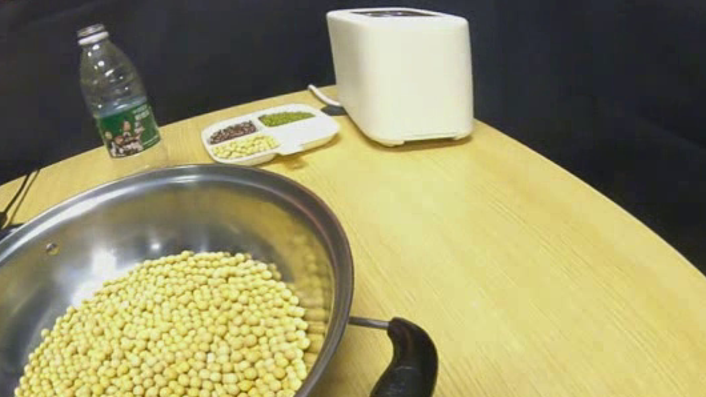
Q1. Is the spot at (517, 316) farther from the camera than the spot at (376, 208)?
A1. no

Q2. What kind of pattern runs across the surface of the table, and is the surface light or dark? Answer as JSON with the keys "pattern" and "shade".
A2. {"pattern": "wood grain", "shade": "light"}

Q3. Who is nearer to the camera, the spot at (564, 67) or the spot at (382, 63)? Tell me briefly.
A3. Should be the spot at (382, 63).

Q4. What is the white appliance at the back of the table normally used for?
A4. It looks like a toaster, which is normally used for toasting slices of bread.

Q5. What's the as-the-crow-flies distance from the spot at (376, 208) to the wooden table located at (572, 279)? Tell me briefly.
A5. Straight line: 16.2 centimetres.

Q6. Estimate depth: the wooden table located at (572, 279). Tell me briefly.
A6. 25.3 centimetres from the camera.

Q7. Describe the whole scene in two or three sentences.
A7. A metal pan with a black handle, holding many pale yellow beans, sits at the front left of a light wooden table. Behind it are a clear bottle with a green label, a white divided tray holding beans of different colours, and a white toaster-like appliance. The background is dark.

